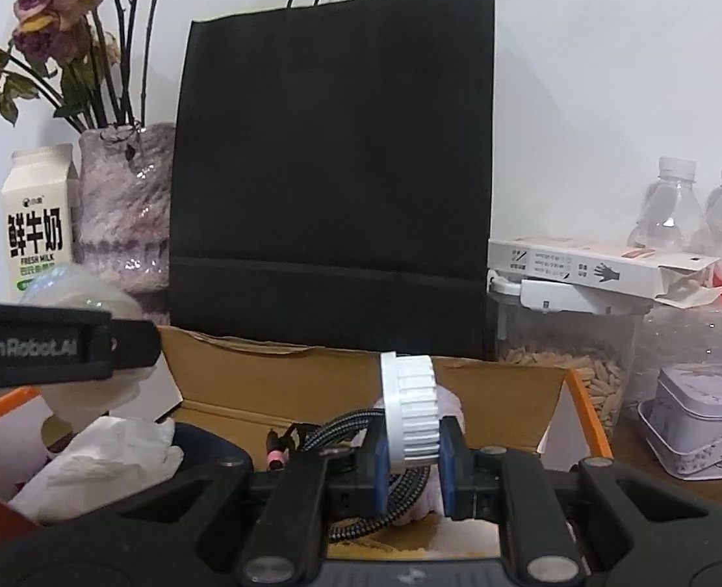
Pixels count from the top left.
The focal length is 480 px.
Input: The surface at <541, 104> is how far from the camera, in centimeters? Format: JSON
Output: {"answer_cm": 37.5}
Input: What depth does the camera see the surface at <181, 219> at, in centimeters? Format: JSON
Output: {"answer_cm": 37.0}
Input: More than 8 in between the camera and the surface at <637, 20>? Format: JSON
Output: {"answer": true}
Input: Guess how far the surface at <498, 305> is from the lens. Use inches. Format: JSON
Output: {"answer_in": 12.6}
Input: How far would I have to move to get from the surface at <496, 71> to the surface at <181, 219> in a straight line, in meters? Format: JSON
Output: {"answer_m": 0.293}
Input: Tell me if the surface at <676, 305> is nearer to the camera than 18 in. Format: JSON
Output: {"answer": true}
